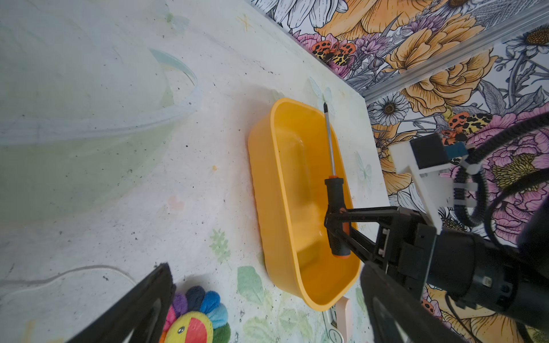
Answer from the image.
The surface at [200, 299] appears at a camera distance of 18 cm.
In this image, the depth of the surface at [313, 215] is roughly 35 cm.
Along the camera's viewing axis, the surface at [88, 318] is 14 cm out.
